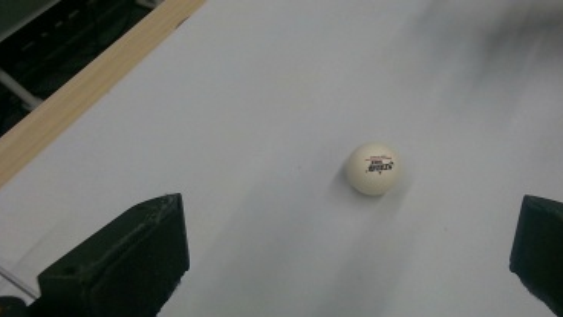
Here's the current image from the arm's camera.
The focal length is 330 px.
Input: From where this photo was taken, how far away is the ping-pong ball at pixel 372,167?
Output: 9.3 inches
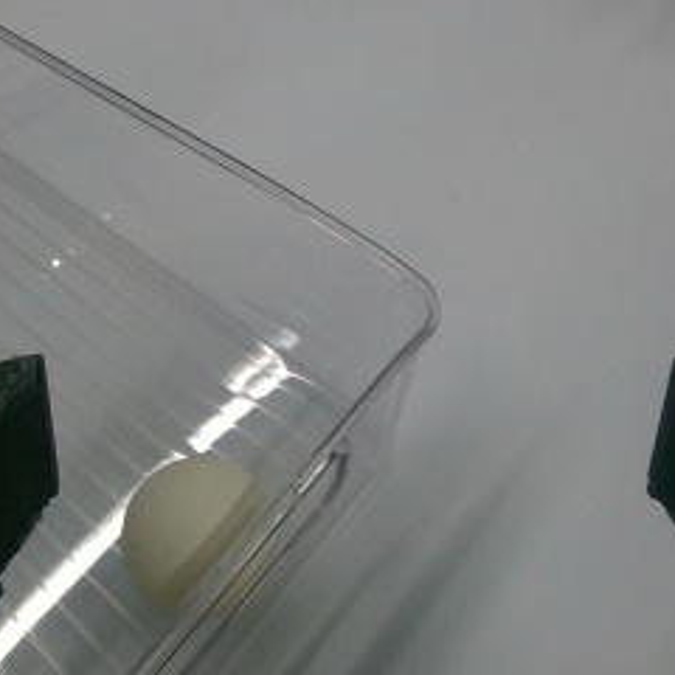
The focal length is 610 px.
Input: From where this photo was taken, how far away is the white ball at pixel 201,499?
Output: 6.4 inches
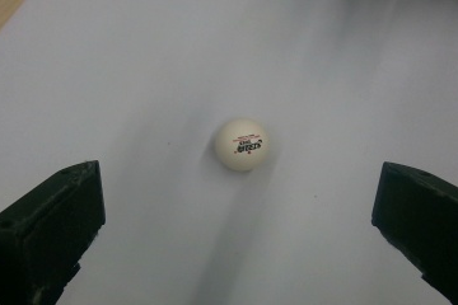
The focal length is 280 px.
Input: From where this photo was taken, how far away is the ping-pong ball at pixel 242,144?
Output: 7.6 inches
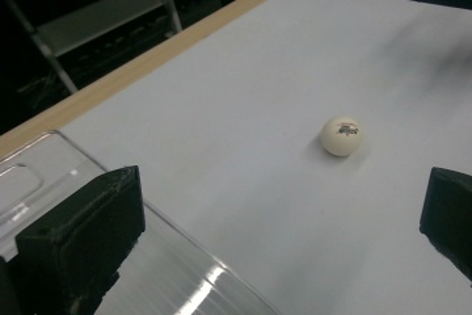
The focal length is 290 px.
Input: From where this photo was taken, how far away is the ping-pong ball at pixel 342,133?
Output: 10.5 inches
